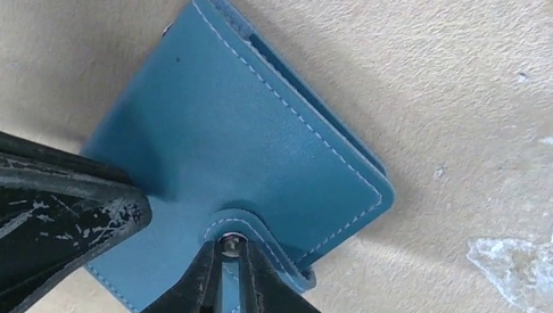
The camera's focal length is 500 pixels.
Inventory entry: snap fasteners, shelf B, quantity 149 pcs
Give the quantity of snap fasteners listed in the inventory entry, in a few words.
149 pcs
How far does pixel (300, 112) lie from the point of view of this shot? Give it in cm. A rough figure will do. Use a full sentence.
Relative to the camera, pixel (300, 112) sits at a depth of 13 centimetres.
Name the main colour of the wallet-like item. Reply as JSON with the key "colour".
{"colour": "blue"}
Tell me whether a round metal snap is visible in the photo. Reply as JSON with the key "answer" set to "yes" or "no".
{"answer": "yes"}
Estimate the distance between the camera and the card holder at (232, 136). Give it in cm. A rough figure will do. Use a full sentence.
The photo places the card holder at (232, 136) at a depth of 14 centimetres.
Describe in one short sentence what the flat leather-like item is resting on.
The leather-like item is resting on a beige, scuffed surface.
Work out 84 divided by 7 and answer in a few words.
12
